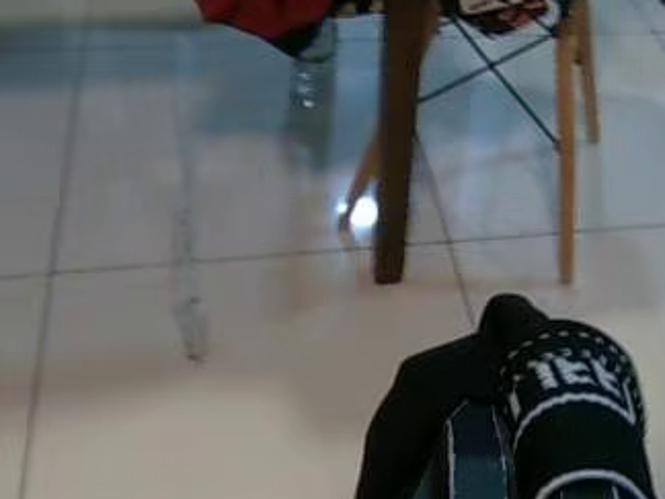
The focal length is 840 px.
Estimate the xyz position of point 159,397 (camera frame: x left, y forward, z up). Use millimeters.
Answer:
(208, 1054, -182)

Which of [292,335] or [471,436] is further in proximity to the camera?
[292,335]

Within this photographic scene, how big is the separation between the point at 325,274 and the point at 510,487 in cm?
110.7

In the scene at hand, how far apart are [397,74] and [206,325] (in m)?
0.421

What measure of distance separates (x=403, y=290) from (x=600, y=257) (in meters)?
0.298

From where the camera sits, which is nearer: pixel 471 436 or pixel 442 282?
pixel 471 436

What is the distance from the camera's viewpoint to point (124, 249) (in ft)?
4.024

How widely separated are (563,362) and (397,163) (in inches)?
36.75

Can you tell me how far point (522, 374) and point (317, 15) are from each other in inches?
27.68

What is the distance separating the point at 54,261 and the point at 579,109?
85.4 centimetres

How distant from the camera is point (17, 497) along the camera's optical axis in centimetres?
97.4

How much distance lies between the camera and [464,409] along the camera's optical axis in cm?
9.4

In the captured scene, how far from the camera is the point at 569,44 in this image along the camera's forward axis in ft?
3.369

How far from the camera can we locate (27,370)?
1.091m

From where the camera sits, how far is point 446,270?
3.894 ft

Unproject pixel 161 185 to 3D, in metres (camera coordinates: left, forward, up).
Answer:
(0.251, 1.314, 0.092)

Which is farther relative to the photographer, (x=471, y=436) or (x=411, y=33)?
(x=411, y=33)

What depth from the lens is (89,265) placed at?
1.209 m

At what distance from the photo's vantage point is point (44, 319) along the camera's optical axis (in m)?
1.145

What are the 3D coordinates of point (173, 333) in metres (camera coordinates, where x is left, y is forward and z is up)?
(0.202, 1.122, -0.111)

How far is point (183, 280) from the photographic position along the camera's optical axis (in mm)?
1187
